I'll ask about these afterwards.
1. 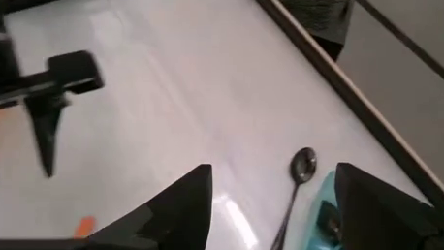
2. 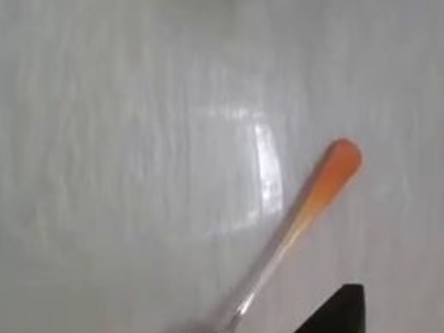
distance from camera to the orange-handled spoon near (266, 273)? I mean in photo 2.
27.2 cm
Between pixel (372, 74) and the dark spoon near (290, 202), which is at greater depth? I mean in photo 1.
pixel (372, 74)
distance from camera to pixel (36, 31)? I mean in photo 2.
26.5 cm
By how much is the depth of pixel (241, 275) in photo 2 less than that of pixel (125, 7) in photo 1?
36.9 cm
